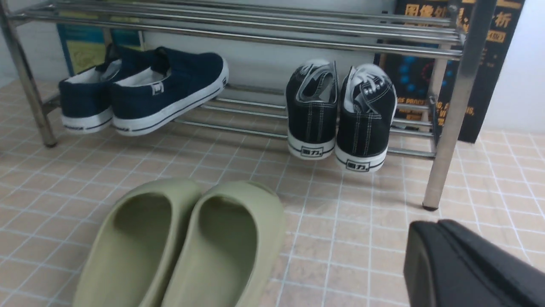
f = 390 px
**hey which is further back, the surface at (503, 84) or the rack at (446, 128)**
surface at (503, 84)

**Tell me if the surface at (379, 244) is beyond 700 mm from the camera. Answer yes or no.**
no

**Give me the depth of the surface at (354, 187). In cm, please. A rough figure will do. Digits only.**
59

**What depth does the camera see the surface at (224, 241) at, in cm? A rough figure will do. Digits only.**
47

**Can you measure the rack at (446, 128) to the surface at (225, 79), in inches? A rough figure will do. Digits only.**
16

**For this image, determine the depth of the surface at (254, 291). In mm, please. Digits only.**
407

